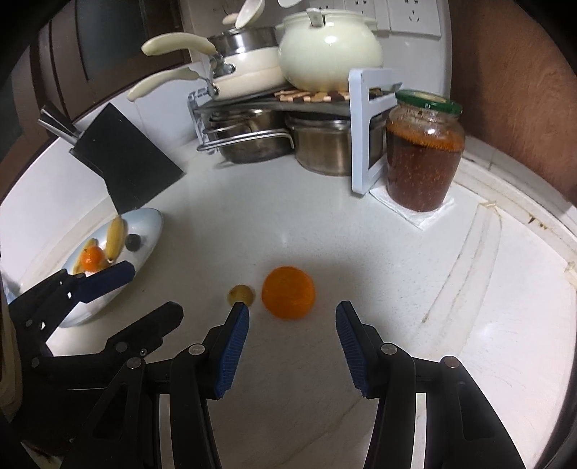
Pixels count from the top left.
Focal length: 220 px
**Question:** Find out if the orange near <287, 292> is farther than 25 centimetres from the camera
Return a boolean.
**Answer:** False

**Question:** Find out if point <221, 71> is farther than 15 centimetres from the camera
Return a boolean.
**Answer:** True

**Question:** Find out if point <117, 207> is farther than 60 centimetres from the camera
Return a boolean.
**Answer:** False

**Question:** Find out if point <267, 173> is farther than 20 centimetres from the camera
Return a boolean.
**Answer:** True

